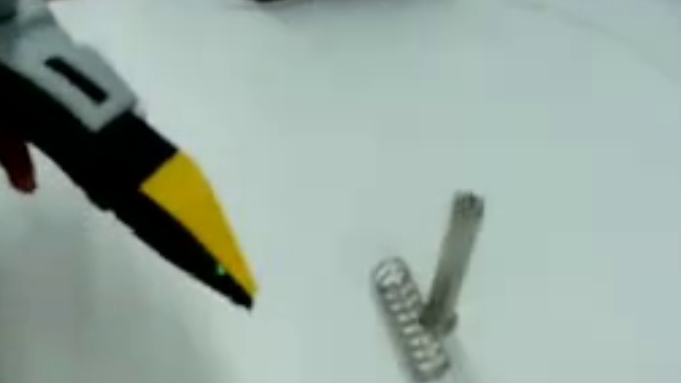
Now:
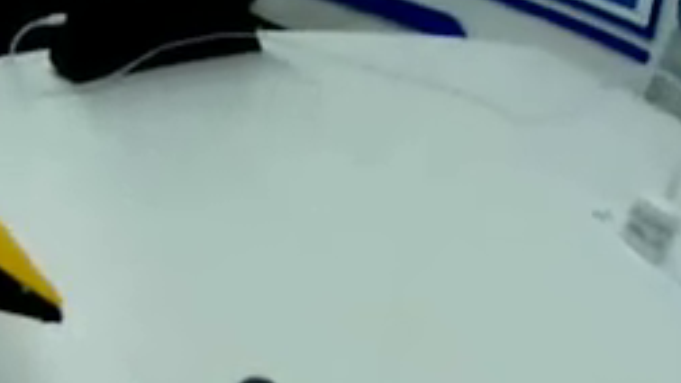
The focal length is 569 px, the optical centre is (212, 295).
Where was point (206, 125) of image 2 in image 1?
[381, 43]
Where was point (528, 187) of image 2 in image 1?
[660, 119]
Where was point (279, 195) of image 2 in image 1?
[449, 103]
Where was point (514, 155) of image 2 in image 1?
[650, 91]
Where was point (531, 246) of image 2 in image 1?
[660, 166]
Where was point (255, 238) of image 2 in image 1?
[432, 134]
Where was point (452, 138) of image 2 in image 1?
[595, 71]
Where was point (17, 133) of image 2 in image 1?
[211, 42]
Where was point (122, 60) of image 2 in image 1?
out of view
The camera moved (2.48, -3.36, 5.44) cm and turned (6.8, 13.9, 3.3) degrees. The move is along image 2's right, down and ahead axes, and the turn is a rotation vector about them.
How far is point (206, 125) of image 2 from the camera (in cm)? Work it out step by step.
In image 1: (381, 43)
Lens distortion: too large to triangulate
Estimated depth ≈ 40.8 cm
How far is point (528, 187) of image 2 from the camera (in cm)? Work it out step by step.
In image 1: (660, 119)
Lens distortion: too large to triangulate
Estimated depth ≈ 36.8 cm
